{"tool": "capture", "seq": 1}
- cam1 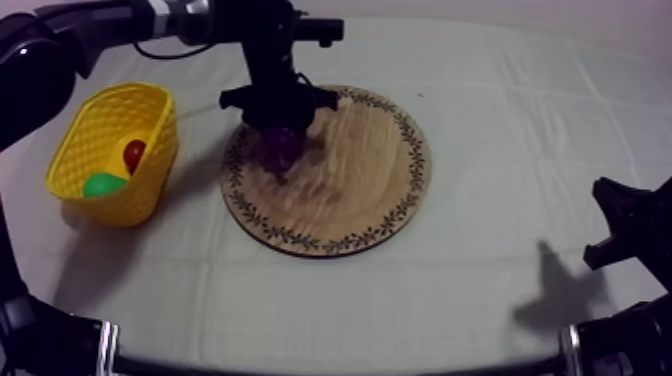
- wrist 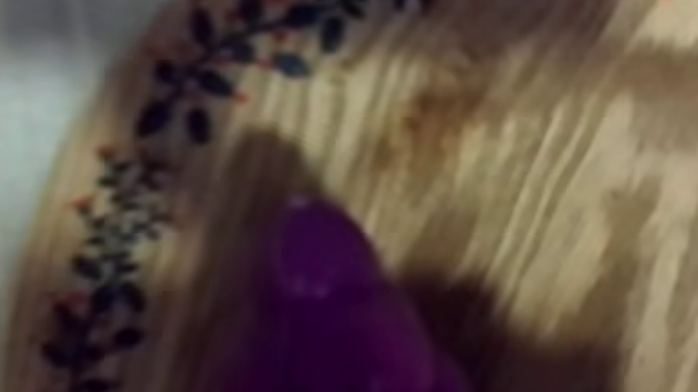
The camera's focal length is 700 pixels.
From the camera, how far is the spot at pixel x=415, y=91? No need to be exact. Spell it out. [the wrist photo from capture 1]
One hundred fifty-six millimetres

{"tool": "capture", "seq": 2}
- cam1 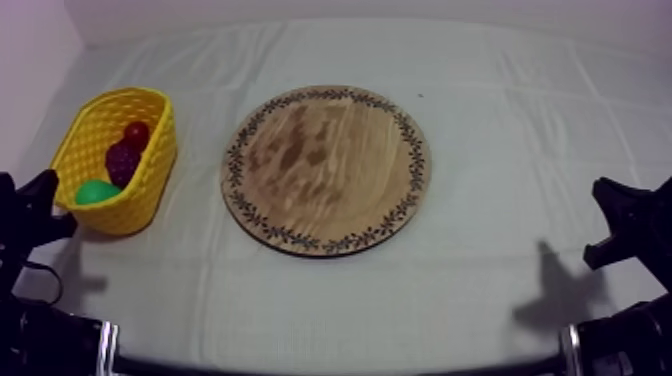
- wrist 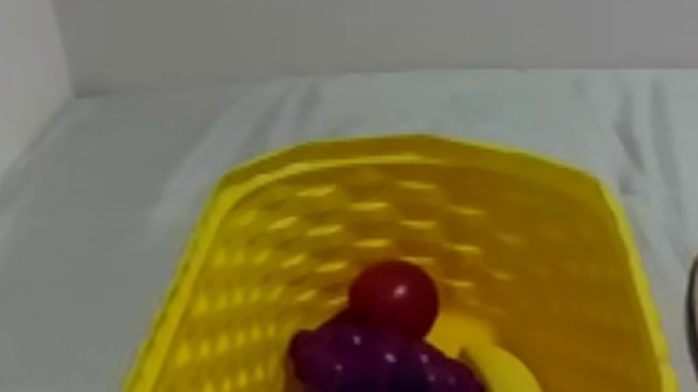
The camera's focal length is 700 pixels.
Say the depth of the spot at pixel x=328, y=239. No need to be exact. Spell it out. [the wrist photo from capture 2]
Three hundred seventy-eight millimetres

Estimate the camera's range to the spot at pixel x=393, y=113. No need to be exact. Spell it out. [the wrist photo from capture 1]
One hundred fifty-eight millimetres

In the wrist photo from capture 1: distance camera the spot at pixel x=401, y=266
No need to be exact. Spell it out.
One hundred sixty-six millimetres

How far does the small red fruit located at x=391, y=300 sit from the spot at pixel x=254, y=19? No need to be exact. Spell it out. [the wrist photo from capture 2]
Four hundred twenty-eight millimetres

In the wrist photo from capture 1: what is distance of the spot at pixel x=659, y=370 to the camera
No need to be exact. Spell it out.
One hundred sixty-nine millimetres

